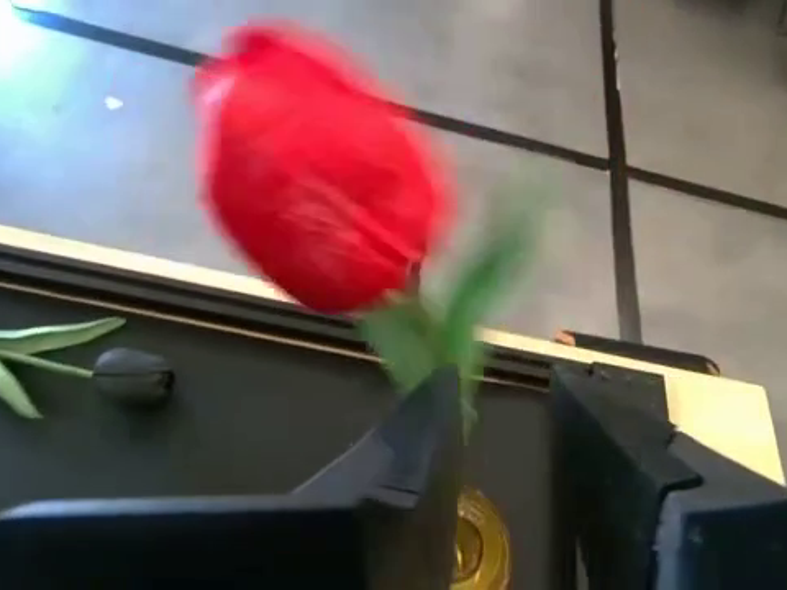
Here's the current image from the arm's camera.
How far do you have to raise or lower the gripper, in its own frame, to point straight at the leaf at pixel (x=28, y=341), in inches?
You'd move 3.5 inches down.
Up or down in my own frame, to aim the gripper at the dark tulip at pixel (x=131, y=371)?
Go down.
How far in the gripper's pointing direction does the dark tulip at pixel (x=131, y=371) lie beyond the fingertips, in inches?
I'd say 7.3 inches.
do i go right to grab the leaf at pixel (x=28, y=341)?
no
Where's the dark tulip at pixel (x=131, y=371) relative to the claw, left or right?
Should be left.
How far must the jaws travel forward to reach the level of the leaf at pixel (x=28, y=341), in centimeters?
Approximately 20.5 centimeters.
